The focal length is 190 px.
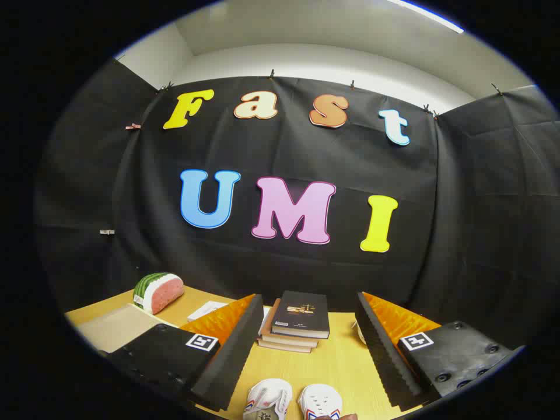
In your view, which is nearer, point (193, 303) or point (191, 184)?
point (193, 303)

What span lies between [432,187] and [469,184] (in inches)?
8.77

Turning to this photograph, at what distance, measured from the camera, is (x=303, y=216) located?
83.0 centimetres

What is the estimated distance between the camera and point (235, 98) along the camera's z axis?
0.879 m

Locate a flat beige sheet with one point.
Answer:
(115, 327)

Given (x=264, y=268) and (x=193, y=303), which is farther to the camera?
(x=264, y=268)

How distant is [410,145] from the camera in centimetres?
79.0

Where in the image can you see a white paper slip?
(207,310)

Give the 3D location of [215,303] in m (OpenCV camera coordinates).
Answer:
(-0.261, 0.394, 0.619)

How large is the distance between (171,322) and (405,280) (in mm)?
1073

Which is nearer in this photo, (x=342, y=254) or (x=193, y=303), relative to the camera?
(x=193, y=303)

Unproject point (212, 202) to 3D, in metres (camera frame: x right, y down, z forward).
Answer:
(-0.322, -0.041, 0.865)

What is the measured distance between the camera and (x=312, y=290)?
2.631ft

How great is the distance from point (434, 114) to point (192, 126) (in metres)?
1.473

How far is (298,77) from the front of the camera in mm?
856

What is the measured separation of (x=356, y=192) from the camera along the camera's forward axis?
2.650ft

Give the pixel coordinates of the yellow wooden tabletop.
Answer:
(337, 364)

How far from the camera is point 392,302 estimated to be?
76.5 cm

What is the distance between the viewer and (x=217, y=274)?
843 millimetres

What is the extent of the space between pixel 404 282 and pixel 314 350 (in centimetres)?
65.8
